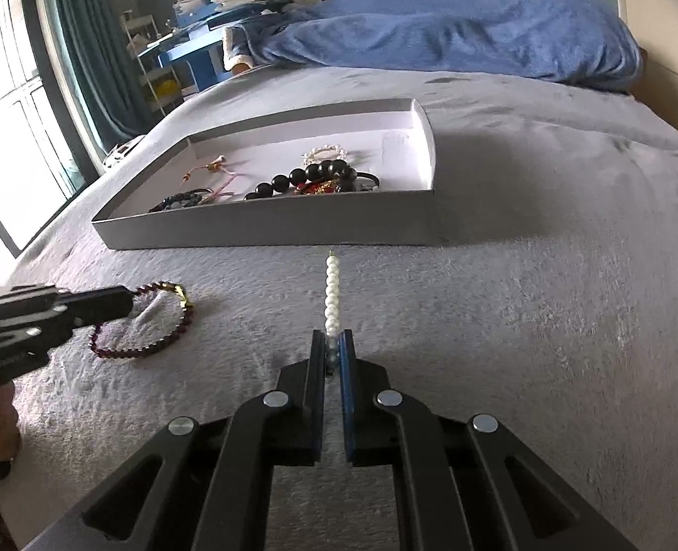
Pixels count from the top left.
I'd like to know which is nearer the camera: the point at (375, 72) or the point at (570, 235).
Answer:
point at (570, 235)
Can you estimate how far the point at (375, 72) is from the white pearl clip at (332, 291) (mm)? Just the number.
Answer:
726
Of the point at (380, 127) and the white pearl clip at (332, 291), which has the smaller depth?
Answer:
white pearl clip at (332, 291)
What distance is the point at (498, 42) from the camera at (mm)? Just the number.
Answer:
572
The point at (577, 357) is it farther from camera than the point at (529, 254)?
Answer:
no
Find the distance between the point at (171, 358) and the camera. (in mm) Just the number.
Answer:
140
